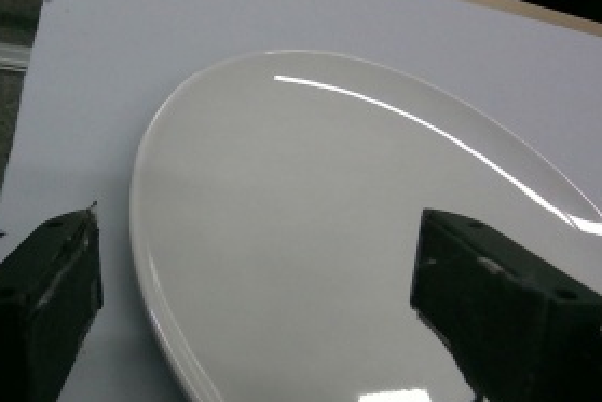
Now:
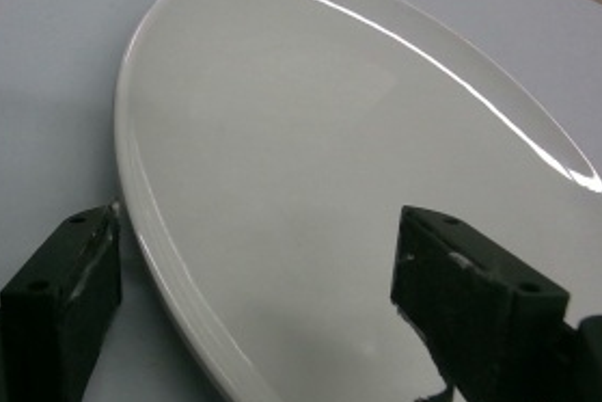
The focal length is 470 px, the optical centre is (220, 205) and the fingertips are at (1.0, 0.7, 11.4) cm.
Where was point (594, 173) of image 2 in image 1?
out of view
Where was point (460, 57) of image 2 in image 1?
[450, 113]
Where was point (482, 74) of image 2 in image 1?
[472, 128]
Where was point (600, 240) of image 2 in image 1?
out of view
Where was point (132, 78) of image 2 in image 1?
[149, 155]
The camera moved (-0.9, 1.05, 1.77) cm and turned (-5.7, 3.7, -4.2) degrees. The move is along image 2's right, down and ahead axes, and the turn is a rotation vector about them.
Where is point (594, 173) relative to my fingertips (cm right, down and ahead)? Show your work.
In image 1: out of view, so can't triangulate
Estimated depth ≈ 20.8 cm
Right of the camera ≈ 16.8 cm
Down from the camera ≈ -1.4 cm
From the fingertips = (right, down, depth) − fingertips = (16.8, -1.4, 20.8) − (1.0, 0.7, 11.4) = (15.8, -2.1, 9.4) cm
Would closing now pinch that exact spot? no
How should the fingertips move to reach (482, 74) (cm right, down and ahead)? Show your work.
In image 1: (472, 128)
Lens distortion: small
Without the rotation = (472, 128) rotated by (5.7, -3.7, 4.2) degrees = (445, 100)
Shift in x = 445 − 482 = -37 px
Pixels from centre = 445 − 220 = 225 px
Depth = (focal length × move right − pixels from centre × move ahead) ÷ shift = (470 × (-0.9) − 225 × 1.77) ÷ (-37) = (-423 − 398.25) ÷ (-37) = -821.25 ÷ (-37) = 22.2 cm
Right of the camera = (x − centre x) × depth ÷ focal length = (482 − 220) × 22.2 ÷ 470 = 12.4 cm
Down from the camera = (y − centre y) × depth ÷ focal length = (74 − 205) × 22.2 ÷ 470 = -6.2 cm
From the fingertips = (right, down, depth) − fingertips = (12.4, -6.2, 22.2) − (1.0, 0.7, 11.4) = (11.4, -6.9, 10.8) cm
Would closing now pinch that exact spot? no
